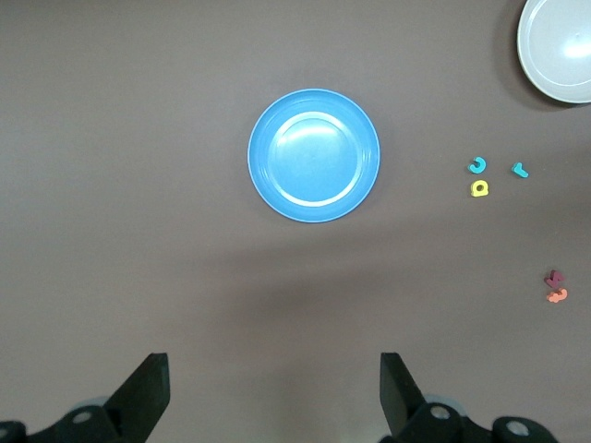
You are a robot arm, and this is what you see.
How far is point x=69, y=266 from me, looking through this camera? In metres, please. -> The depth is 0.586 metres.
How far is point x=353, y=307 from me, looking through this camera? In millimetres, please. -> About 599 millimetres.
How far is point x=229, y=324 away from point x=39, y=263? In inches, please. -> approx 12.9 inches
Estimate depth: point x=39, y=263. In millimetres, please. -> It's about 585 millimetres away.
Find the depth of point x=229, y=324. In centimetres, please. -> 60.3 centimetres, roughly.
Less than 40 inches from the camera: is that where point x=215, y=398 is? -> yes
